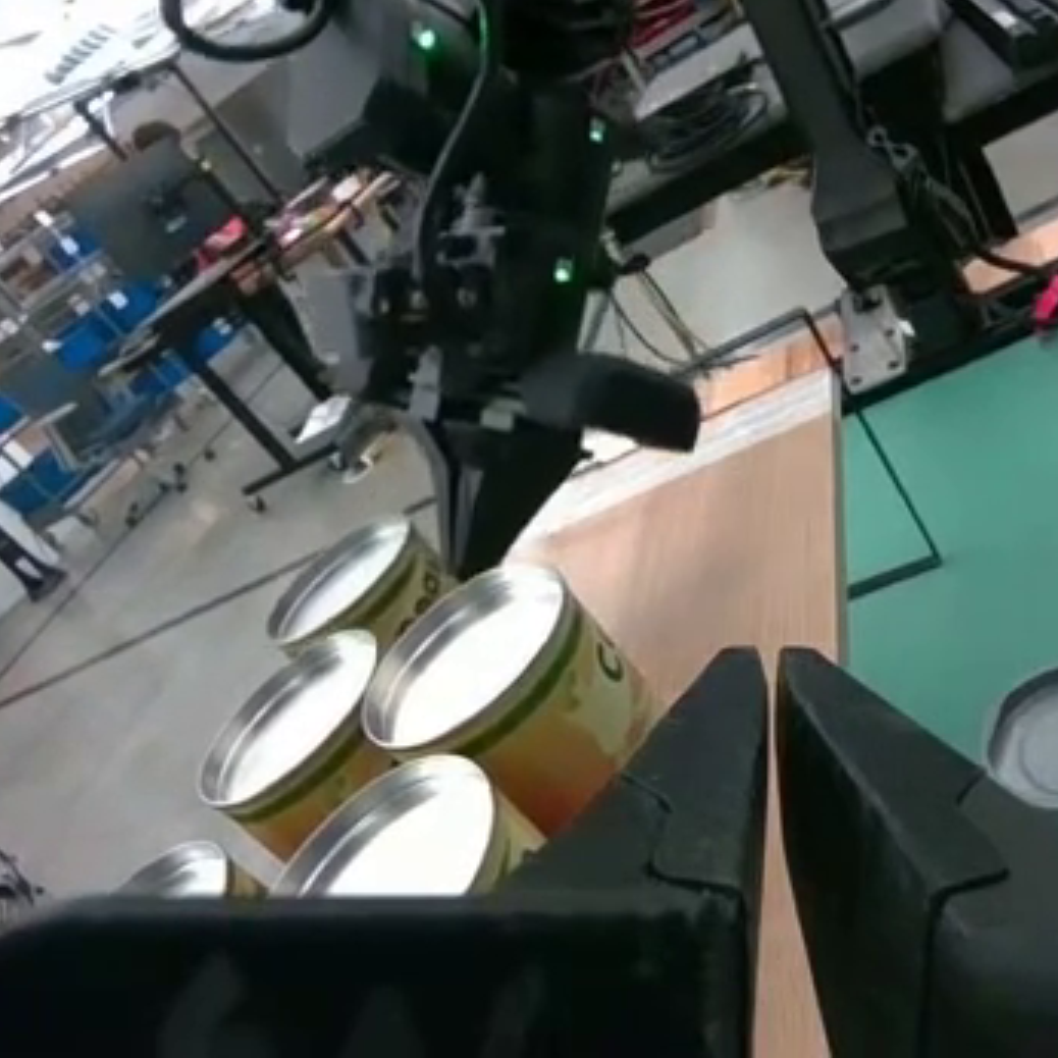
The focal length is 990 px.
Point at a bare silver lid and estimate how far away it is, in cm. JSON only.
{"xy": [469, 646], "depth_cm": 27.6}
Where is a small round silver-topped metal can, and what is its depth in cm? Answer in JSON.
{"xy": [429, 839], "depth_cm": 21.8}
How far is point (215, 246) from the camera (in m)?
3.997
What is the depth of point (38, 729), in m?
3.888
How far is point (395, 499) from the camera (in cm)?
364.4
